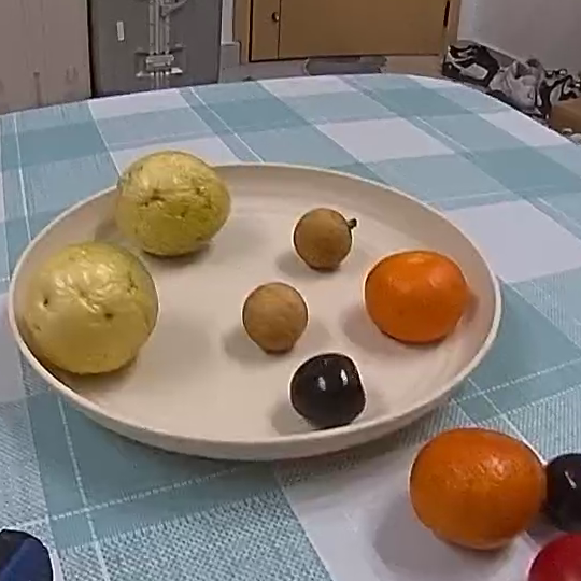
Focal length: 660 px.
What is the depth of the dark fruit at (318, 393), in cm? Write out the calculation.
Actual size ~ 2.8 cm
Edge pixels: (291, 402), (361, 381)
Size in the image = sqrt((361 - 291)**2 + (402 - 381)**2) = 73 px
Distance from the camera = focal length * actual size / size in the image = 660 * 2.8 / 73 = 25.3 cm
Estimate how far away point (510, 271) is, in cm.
37.0
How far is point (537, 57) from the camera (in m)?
2.789
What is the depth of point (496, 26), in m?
2.988
